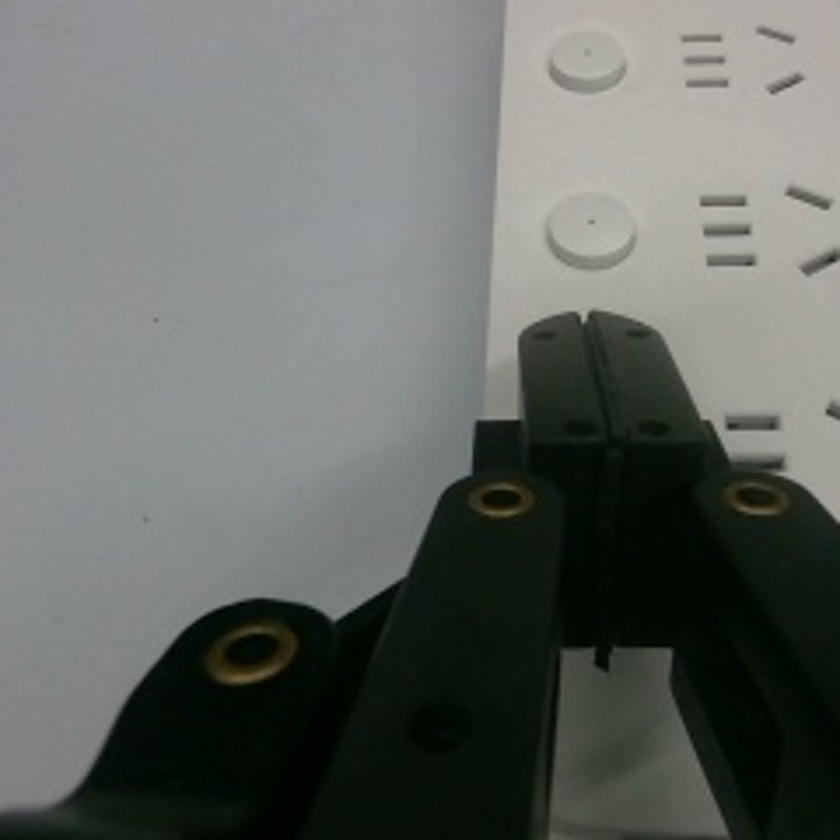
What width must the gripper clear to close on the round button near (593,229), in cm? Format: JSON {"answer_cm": 1.6}
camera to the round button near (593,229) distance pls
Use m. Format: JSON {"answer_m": 0.131}
